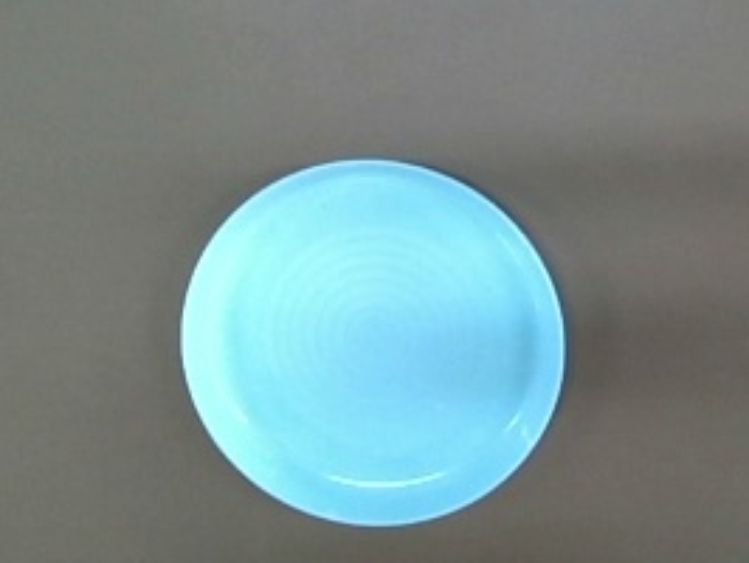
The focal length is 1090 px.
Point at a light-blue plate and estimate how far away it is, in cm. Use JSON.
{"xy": [373, 322], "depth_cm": 53.1}
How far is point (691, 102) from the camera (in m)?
0.509
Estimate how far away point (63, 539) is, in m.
0.564
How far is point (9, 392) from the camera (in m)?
0.548
